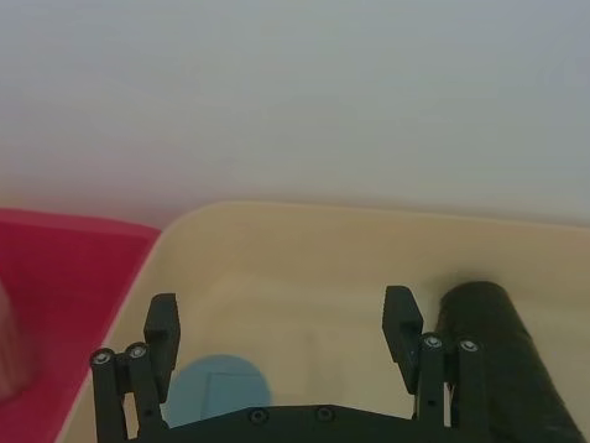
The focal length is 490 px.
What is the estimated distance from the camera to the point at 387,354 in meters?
0.330

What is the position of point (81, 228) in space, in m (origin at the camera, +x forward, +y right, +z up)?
(0.321, -0.145, -0.005)

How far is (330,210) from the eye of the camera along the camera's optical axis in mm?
317

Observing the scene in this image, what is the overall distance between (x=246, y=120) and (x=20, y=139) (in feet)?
0.578

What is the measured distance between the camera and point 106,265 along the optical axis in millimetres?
338

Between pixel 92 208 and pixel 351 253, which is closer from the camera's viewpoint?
pixel 351 253

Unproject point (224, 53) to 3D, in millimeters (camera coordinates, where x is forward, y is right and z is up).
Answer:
(275, -41, 96)

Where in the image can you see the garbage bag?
[507,391]

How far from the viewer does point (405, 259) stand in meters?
0.330

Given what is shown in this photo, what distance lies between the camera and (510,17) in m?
0.237

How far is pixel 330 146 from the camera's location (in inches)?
12.01

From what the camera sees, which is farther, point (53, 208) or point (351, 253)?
point (53, 208)

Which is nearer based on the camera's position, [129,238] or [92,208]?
[129,238]

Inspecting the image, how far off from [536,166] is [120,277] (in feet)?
0.917

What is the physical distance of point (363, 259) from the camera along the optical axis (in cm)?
33.5

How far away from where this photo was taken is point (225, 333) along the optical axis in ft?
1.113

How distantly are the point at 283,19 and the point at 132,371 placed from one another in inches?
7.71

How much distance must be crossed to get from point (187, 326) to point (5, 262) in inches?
5.72
